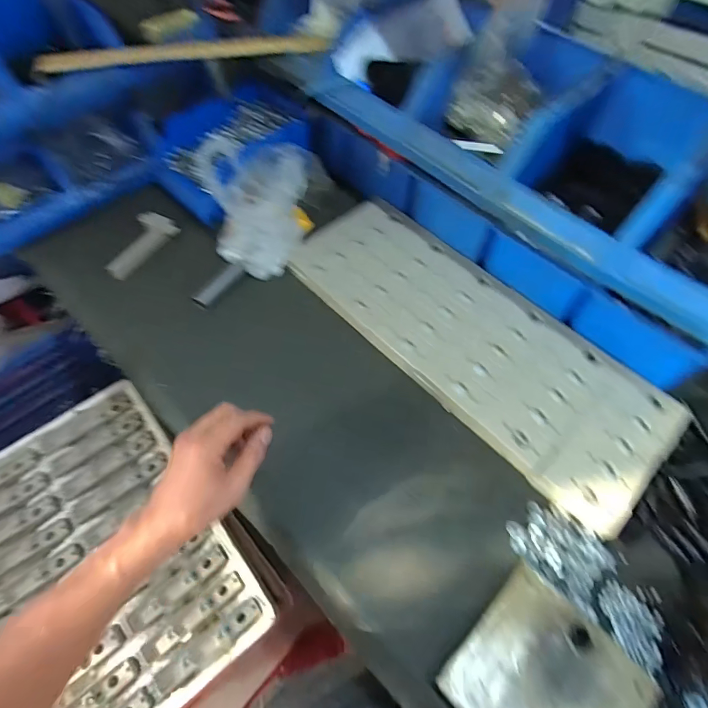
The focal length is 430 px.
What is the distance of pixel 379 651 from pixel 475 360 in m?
0.354

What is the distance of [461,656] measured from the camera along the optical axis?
40.5cm

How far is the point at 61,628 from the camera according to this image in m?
0.353

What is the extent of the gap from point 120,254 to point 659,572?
82.1cm

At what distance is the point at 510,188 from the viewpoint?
1.682 feet

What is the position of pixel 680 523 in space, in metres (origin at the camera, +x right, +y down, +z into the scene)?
(0.368, 0.191, 0.489)

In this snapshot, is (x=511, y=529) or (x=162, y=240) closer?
(x=511, y=529)

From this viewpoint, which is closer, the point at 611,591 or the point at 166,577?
the point at 611,591

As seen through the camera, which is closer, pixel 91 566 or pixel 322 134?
pixel 91 566

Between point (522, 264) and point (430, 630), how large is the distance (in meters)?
0.476

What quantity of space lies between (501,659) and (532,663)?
3.0cm

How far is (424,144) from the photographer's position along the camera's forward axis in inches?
22.21

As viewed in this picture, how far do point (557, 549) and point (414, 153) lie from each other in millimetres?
509

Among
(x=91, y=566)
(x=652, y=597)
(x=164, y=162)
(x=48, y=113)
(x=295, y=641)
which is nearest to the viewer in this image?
(x=91, y=566)

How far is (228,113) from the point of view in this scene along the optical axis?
2.595 ft

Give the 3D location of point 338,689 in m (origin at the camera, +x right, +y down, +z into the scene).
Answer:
(-0.018, 0.396, 0.513)

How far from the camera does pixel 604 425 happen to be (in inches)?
21.35

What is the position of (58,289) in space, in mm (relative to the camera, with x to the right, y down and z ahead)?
(-442, -96, 650)

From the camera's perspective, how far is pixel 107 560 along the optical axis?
382mm

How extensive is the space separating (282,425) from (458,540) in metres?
0.259

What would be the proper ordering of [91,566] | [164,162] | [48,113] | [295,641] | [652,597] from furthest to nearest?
[295,641]
[164,162]
[48,113]
[652,597]
[91,566]

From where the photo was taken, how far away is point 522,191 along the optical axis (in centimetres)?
50.7

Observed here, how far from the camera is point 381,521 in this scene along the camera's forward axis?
0.487m
